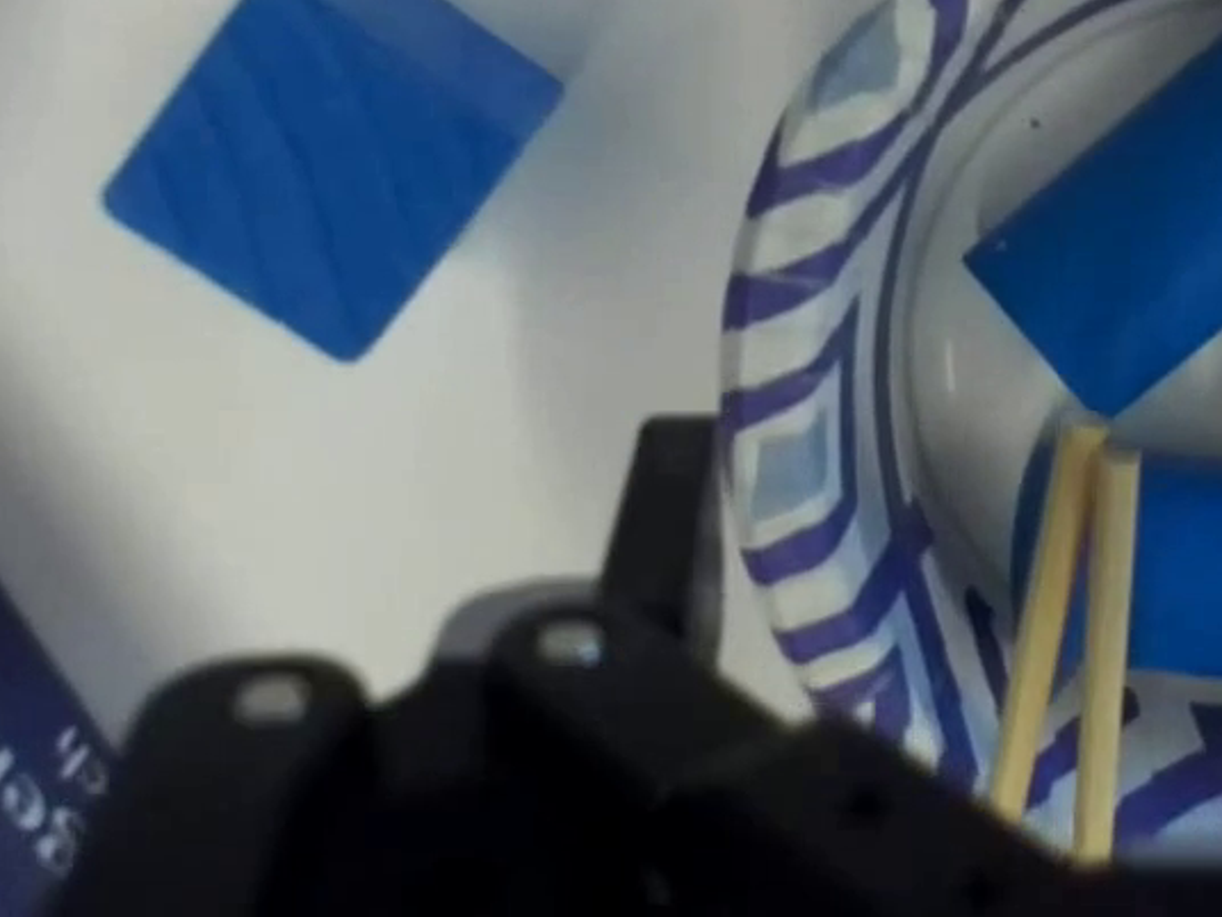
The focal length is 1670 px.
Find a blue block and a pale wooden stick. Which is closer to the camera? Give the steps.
Blue block: pixel (347, 119), depth ≈ 16.4 cm
Pale wooden stick: pixel (1077, 450), depth ≈ 20.9 cm
Depths: 16.4 < 20.9
Closer to the camera: blue block
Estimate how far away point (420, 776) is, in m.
0.110
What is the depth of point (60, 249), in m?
0.220
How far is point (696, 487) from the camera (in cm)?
14.1
